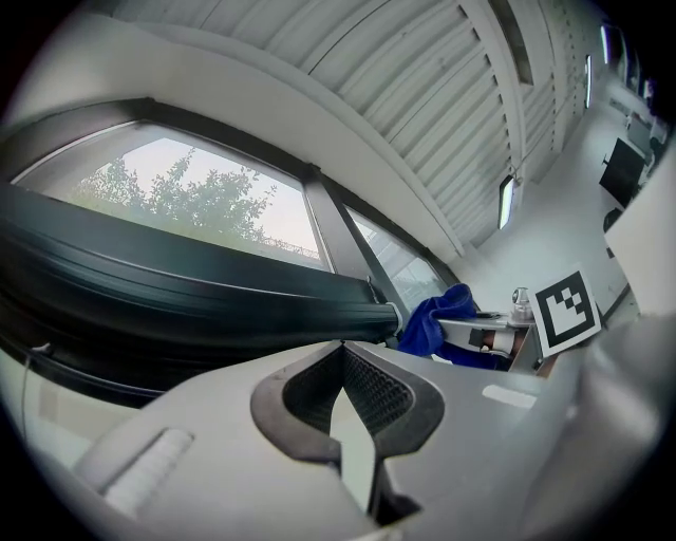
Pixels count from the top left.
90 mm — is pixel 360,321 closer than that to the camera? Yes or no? no
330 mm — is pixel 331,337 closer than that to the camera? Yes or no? yes
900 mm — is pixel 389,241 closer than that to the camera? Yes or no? no
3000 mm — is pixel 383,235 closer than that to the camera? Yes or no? yes
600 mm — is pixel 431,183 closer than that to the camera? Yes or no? no
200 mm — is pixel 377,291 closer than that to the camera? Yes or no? no
